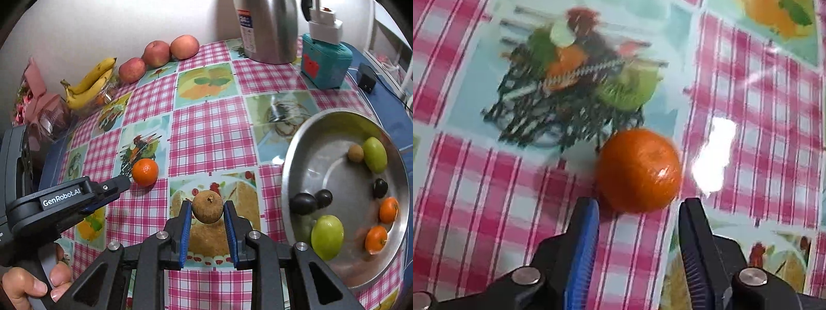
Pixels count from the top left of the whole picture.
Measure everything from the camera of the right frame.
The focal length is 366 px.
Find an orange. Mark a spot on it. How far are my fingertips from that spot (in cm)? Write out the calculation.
Where the fingertips would meet: at (634, 206), depth ≈ 13.1 cm
Orange: at (639, 178), depth ≈ 15.5 cm
Forward = object depth - fingertip depth = 15.5 - 13.1 = 2.4 cm
Right of the fingertips ≈ 0.2 cm
Down from the fingertips ≈ -0.6 cm
Straight-line distance = √(forward² + right² + down²) = √(2.4² + 0.2² + (-0.6)²) = 2.5 cm
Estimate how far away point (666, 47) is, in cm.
21.2
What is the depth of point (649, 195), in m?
0.156
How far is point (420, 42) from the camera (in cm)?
15.3
